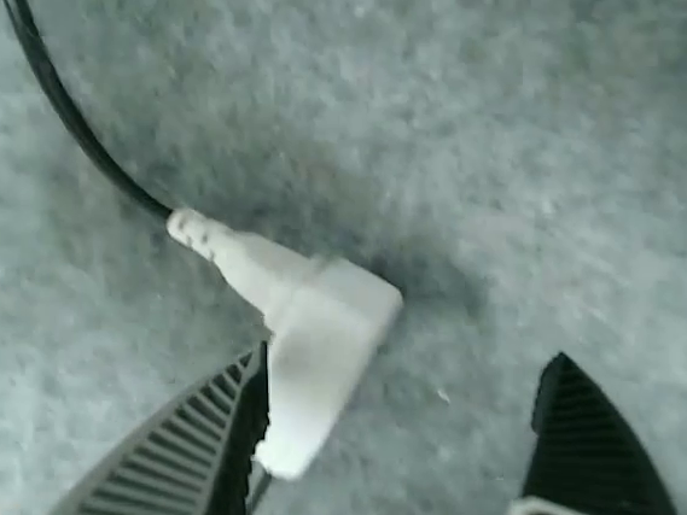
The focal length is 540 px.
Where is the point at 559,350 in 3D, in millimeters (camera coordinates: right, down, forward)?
(58, 25, 149)

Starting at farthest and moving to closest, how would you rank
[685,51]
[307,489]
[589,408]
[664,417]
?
[307,489]
[664,417]
[685,51]
[589,408]

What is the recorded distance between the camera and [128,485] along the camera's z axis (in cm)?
8.3

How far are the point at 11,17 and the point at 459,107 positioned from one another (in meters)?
0.125

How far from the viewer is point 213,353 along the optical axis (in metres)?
0.165

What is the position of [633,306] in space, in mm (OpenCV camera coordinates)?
(75, 13, 144)

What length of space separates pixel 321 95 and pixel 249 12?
0.091 feet

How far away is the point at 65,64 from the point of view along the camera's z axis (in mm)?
150

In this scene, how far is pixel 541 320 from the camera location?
0.148 metres

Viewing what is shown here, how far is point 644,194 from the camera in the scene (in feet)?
0.451

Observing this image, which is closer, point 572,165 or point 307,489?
point 572,165

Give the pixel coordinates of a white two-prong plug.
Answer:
[319,322]

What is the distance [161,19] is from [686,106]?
0.434 feet

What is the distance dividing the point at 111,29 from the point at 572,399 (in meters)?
0.144

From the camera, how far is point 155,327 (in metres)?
0.165

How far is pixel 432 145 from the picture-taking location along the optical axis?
0.464ft

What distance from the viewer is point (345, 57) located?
0.458 ft

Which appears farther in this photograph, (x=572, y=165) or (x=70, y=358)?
(x=70, y=358)
